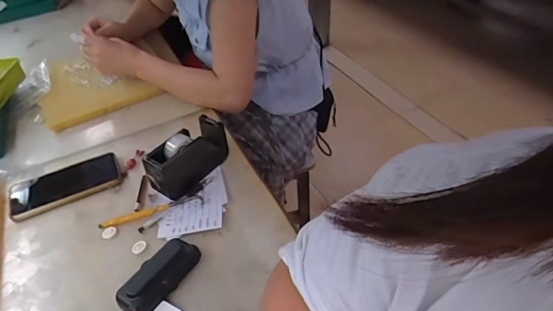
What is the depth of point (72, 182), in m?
0.631
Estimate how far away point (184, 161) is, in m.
0.585
